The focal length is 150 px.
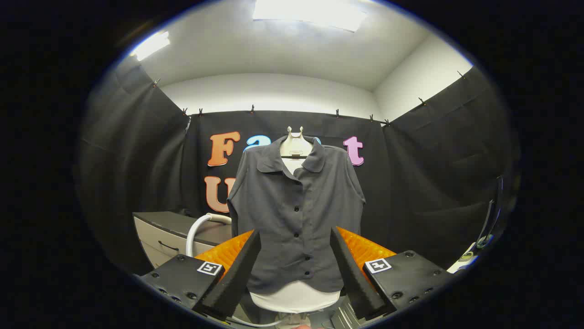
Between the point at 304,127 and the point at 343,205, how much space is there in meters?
1.001

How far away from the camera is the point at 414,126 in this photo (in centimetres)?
102.4

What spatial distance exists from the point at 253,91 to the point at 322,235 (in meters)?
1.819

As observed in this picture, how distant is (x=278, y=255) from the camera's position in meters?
0.424

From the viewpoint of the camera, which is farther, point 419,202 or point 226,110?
point 226,110

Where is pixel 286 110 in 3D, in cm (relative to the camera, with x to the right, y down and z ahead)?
(-8.8, -66.5, 134.8)

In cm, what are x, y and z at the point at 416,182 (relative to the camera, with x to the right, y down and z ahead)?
(102.6, 11.8, 95.3)

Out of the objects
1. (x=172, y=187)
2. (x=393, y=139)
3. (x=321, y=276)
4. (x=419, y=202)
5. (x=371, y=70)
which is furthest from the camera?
(x=371, y=70)

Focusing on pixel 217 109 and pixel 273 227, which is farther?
pixel 217 109

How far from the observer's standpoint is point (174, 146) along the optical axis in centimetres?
100.5

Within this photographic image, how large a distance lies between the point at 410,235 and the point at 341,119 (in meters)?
1.401

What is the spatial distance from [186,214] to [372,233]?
1.670 meters

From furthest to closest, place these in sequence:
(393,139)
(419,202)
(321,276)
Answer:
(393,139)
(419,202)
(321,276)

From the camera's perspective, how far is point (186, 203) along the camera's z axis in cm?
105.9

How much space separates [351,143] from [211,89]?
190.7 centimetres

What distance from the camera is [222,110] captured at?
53.90 inches

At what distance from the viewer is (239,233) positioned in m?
0.417

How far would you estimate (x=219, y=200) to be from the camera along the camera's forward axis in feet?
3.605

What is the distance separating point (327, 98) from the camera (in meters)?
1.605

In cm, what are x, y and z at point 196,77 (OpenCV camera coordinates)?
(-160.5, -172.0, 152.6)

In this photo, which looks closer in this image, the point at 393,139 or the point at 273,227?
the point at 273,227

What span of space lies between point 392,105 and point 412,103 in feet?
1.175

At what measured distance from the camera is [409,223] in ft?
3.010
